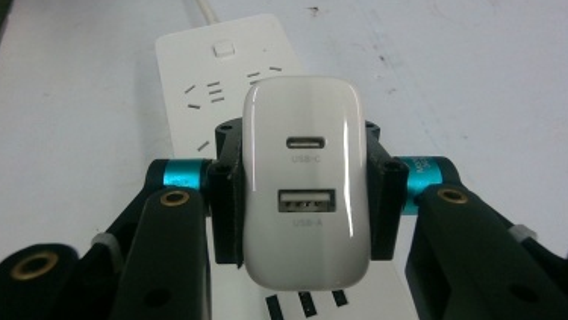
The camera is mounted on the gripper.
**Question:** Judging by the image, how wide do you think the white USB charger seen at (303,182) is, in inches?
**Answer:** approximately 1.4 inches

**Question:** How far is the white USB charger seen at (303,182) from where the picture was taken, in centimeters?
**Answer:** approximately 9.4 centimeters

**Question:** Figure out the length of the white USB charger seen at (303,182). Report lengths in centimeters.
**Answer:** approximately 6.2 centimeters

